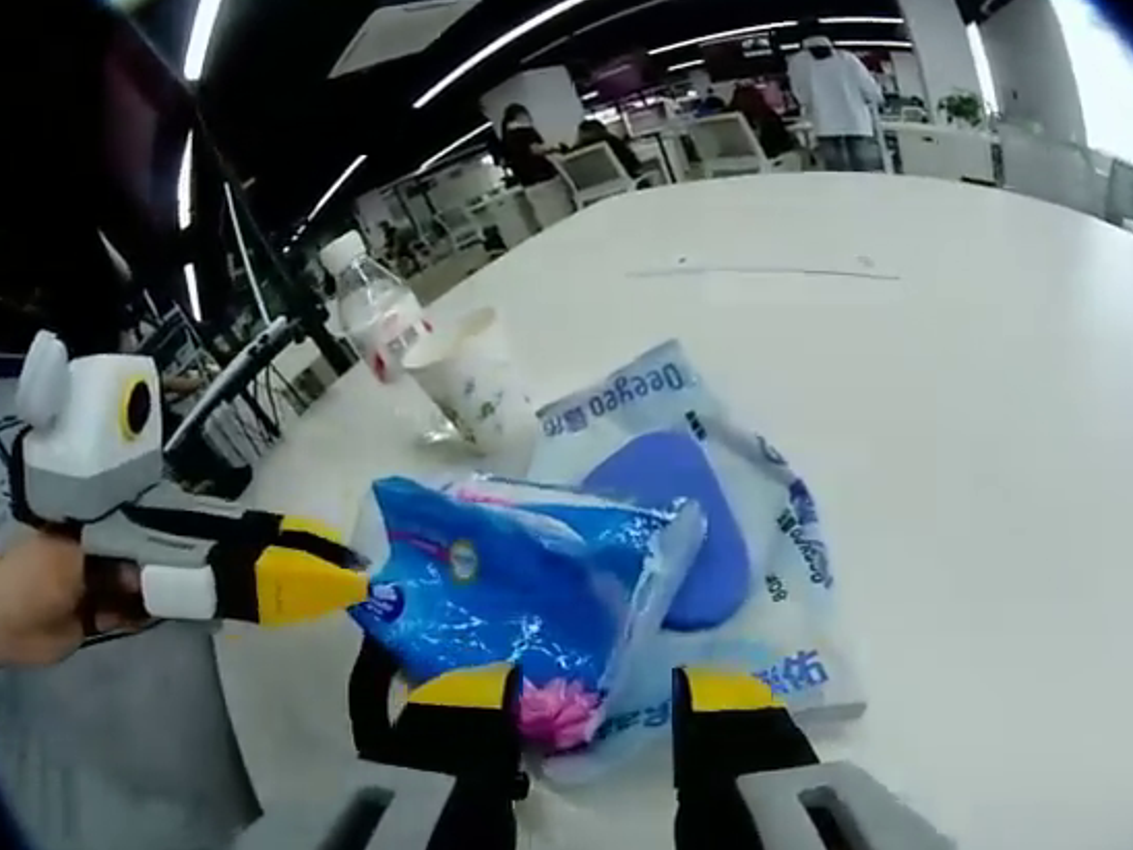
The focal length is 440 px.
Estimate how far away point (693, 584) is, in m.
0.16
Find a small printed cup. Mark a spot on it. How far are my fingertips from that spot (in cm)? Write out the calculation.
Where the fingertips would meet: pixel (627, 655), depth: about 12.8 cm
Small printed cup: pixel (464, 371), depth: about 24.5 cm
Forward = object depth - fingertip depth = 24.5 - 12.8 = 11.7 cm
Right of the fingertips: about -8.6 cm
Down from the fingertips: about -11.8 cm
Straight-line distance = sqrt(forward^2 + right^2 + down^2) = sqrt(11.7^2 + (-8.6)^2 + (-11.8)^2) = 18.7 cm
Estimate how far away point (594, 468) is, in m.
0.23
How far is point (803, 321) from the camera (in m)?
0.28
